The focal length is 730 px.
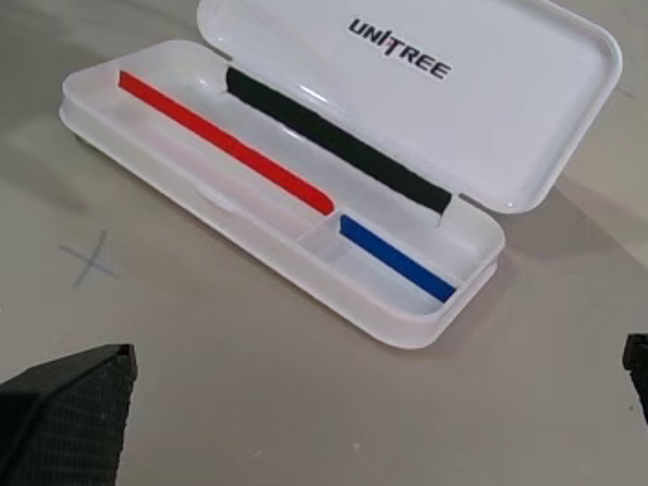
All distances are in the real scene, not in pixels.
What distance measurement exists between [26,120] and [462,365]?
8.85 inches

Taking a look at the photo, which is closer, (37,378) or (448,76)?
(37,378)

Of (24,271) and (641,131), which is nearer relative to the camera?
(24,271)

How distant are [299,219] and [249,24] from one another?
11.2 centimetres

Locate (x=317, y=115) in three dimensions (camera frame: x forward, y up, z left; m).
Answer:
(0.350, 0.060, 0.003)

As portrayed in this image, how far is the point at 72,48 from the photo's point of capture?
38.3 cm

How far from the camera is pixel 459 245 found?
1.074 feet

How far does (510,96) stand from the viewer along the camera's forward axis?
12.46 inches

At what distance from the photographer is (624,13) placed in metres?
0.58

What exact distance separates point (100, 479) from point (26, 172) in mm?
255

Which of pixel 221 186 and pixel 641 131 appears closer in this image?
pixel 221 186

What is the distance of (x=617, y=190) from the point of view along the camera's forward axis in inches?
15.32

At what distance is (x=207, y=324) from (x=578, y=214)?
0.20 m

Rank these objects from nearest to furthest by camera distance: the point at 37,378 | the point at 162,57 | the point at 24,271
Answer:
the point at 37,378 < the point at 24,271 < the point at 162,57

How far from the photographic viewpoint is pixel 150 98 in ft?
1.13

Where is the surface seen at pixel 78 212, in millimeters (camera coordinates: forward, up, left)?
(303, 12, 102)

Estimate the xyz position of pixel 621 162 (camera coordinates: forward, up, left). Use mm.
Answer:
(411, 45, -167)

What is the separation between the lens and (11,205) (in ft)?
0.97

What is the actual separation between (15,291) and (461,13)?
0.22 metres

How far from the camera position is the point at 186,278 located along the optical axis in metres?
0.29

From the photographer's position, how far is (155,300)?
27.7cm

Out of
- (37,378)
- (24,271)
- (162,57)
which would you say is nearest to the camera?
(37,378)

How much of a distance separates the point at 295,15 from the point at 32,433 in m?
0.32
